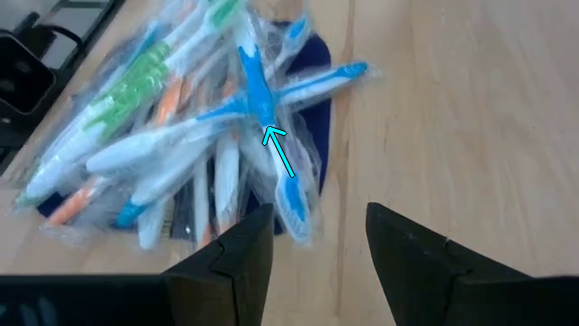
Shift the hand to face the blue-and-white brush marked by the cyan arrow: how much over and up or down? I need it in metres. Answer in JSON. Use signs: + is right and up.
{"right_m": -0.022, "up_m": 0.019}
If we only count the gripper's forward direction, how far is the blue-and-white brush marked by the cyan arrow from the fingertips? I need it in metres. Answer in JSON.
{"answer_m": 0.058}
